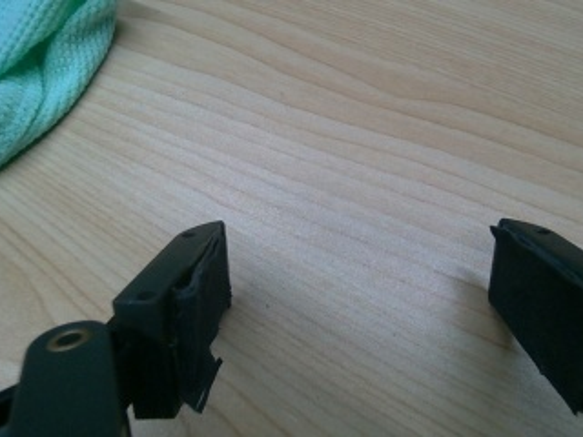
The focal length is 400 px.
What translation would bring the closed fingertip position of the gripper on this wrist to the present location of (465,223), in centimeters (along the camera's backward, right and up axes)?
(-0.4, 3.3, 0.5)

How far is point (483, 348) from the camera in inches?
3.85

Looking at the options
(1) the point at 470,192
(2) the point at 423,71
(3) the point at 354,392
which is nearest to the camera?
(3) the point at 354,392

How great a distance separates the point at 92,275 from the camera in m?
0.117

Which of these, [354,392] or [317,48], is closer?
[354,392]

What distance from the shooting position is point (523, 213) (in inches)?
4.53

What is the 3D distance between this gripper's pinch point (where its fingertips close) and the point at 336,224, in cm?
1.0

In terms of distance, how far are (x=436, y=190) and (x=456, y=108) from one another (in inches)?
1.45

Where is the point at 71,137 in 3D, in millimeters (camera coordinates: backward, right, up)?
(-143, -75, 28)

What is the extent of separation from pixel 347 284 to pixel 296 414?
0.035 meters

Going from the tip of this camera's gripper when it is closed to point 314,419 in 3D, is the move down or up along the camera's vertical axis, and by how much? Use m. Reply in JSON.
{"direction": "down", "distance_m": 0.041}

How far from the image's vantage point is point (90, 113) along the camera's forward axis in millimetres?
148

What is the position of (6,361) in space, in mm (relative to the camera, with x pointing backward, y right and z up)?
(-107, -72, -36)

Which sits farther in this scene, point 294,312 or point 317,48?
point 317,48

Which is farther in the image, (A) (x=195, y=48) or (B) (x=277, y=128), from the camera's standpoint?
(A) (x=195, y=48)

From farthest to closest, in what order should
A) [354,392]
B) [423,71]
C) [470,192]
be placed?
[423,71], [470,192], [354,392]

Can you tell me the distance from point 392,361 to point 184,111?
0.108m

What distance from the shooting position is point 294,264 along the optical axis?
11.3 cm

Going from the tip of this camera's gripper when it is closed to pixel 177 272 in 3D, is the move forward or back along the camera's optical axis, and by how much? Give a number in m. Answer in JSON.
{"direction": "back", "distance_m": 0.042}

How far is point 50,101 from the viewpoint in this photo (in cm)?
14.3

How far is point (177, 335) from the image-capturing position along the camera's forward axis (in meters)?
0.066

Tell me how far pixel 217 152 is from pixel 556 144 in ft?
0.376

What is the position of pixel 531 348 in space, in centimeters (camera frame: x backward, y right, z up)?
(-7.4, 4.7, -2.6)

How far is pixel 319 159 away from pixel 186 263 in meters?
0.070

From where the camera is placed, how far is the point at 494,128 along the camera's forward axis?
0.131 metres

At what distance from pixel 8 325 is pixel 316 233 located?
0.086 meters

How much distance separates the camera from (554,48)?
149mm
